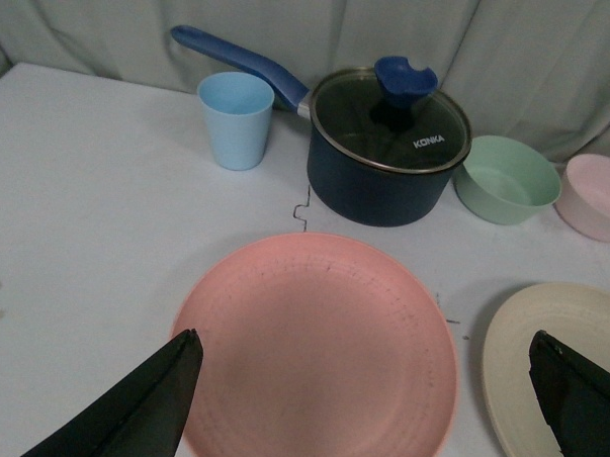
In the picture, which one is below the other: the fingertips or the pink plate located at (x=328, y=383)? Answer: The pink plate located at (x=328, y=383).
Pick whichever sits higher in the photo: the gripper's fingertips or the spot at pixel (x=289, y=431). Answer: The gripper's fingertips.
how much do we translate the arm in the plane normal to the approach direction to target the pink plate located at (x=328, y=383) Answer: Left 3 millimeters; down 186 millimeters.
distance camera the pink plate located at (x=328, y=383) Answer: 323 millimeters.
